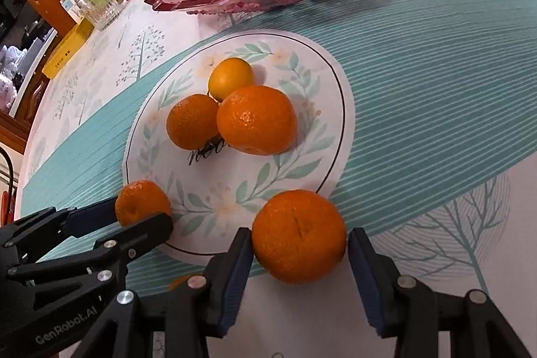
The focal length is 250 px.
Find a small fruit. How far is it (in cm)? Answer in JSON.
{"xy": [298, 231], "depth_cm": 10.2}
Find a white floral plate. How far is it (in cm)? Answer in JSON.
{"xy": [216, 190], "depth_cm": 15.9}
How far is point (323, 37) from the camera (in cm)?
18.9
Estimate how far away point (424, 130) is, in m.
0.14
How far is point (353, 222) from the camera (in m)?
0.14
